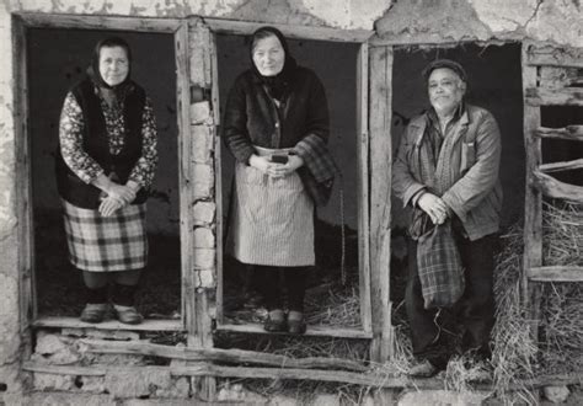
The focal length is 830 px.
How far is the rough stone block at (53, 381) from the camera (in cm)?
554.7
